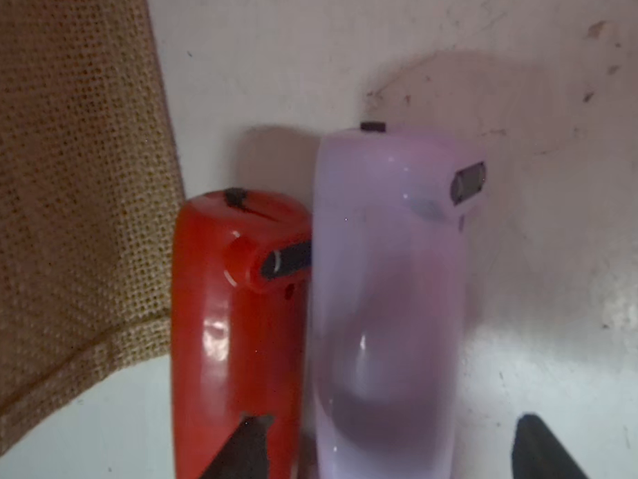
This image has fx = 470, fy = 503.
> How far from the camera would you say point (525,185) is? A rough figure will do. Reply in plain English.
Close to 108 mm.
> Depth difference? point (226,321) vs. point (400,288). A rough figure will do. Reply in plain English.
Approximately 21 mm.
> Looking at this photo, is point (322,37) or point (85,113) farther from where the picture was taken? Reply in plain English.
The more distant is point (85,113).
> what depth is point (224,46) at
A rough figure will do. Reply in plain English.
Around 131 mm.
